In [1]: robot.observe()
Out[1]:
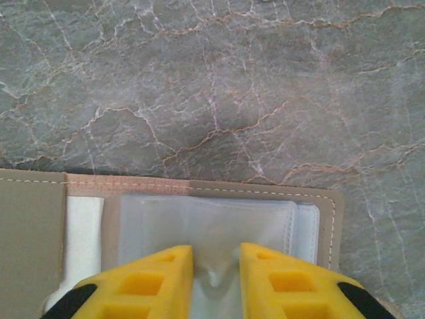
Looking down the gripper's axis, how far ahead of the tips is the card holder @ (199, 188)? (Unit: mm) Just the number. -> 15
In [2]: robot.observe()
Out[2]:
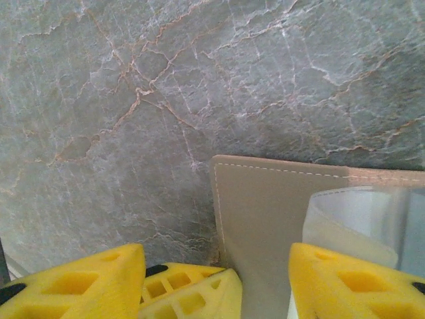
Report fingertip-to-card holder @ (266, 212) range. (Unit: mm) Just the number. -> 36
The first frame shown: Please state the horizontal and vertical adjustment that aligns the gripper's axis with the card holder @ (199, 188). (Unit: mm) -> left 6, up 19
